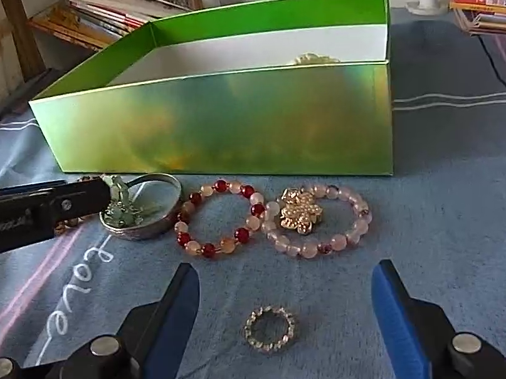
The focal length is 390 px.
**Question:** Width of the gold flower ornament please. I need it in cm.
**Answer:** Roughly 2.2 centimetres

